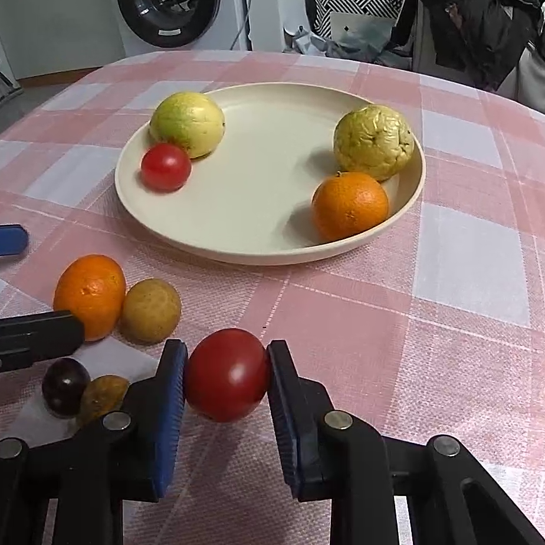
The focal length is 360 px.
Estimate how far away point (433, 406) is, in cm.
12.6
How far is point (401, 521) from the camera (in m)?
0.099
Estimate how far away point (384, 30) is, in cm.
133.3
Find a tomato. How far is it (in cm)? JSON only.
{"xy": [226, 383], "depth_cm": 10.6}
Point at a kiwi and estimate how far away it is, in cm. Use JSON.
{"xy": [150, 311], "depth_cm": 15.3}
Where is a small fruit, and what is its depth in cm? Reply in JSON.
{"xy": [102, 394], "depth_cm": 12.7}
